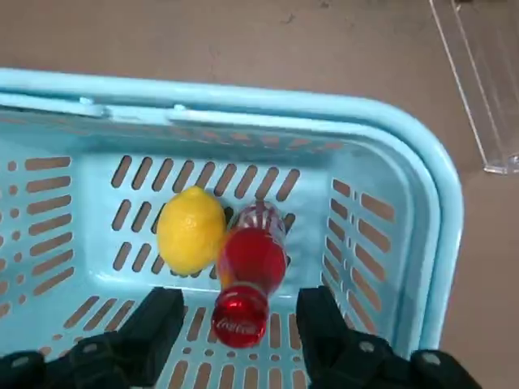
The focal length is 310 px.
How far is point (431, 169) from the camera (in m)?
0.144
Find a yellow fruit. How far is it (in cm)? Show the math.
Position in the image: (191, 220)
Edges: (160, 254), (221, 208)
Span in the image = √((221 − 160)² + (254 − 208)²) = 76 px
Physical span ≈ 7.0 cm
Depth = focal length × physical span ÷ span in the image = 310 × 7.0 ÷ 76 = 28.6 cm
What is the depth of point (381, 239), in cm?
19.5
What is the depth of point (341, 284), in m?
0.263
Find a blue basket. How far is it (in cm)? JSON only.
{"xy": [98, 150], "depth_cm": 32.2}
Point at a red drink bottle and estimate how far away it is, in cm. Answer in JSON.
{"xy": [251, 265], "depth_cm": 19.5}
